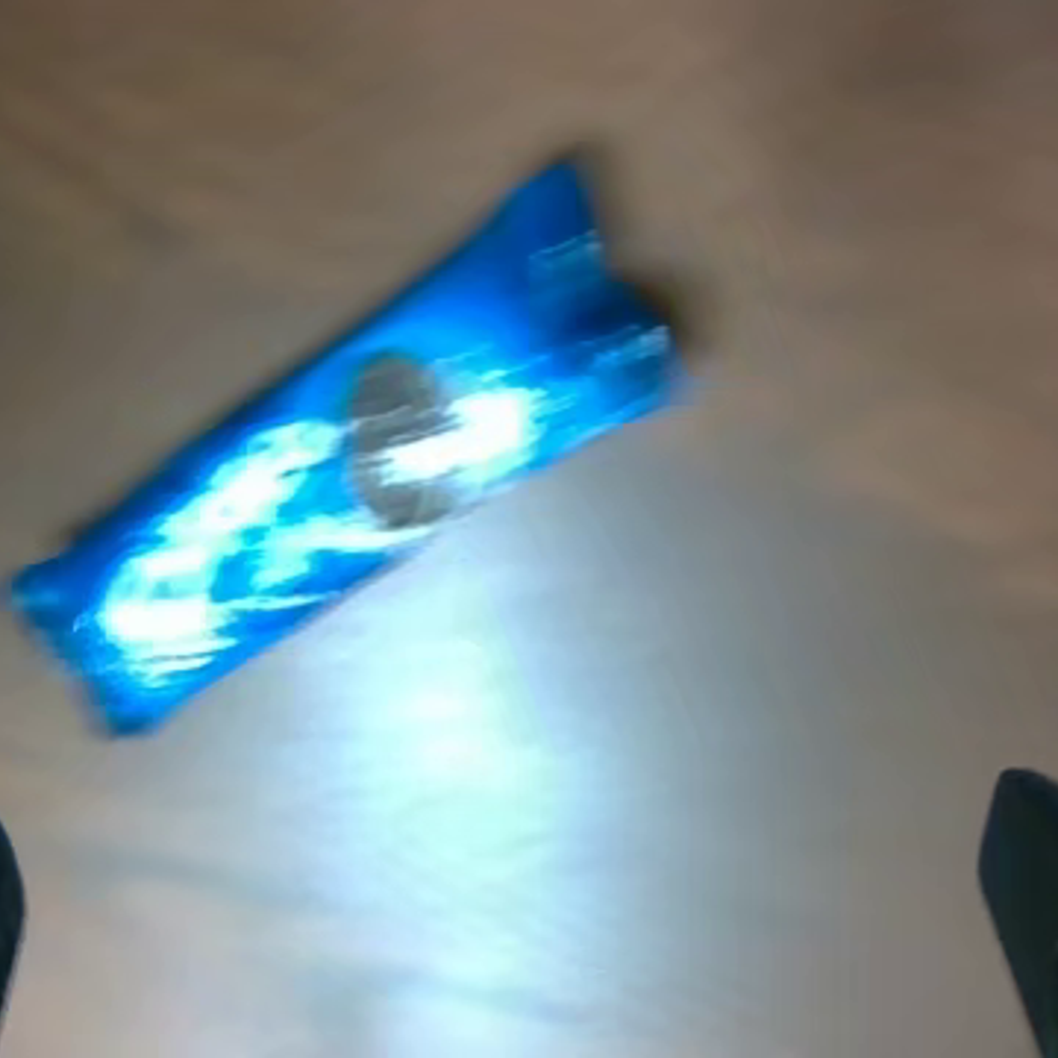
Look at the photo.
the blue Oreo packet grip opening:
5.5 centimetres
